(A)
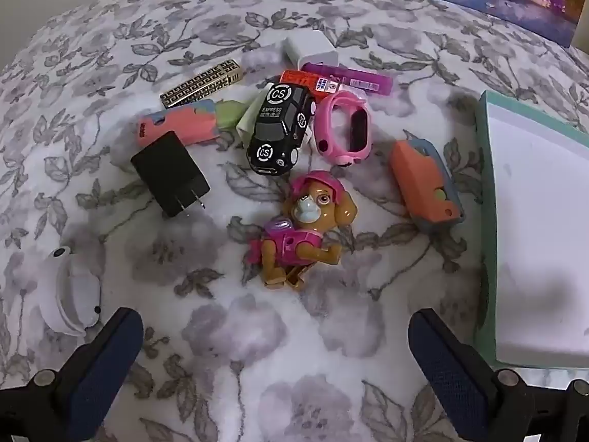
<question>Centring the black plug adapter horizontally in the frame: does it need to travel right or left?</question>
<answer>right</answer>
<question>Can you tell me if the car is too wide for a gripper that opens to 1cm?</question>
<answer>yes</answer>
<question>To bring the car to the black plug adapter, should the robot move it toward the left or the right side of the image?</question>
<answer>left</answer>
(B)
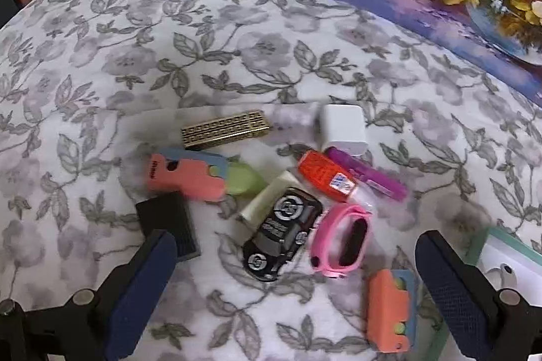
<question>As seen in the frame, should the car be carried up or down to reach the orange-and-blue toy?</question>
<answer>down</answer>
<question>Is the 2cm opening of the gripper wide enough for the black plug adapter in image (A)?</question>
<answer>no</answer>
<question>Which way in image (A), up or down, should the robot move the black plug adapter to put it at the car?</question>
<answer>up</answer>
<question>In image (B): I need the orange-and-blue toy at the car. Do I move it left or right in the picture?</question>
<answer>left</answer>
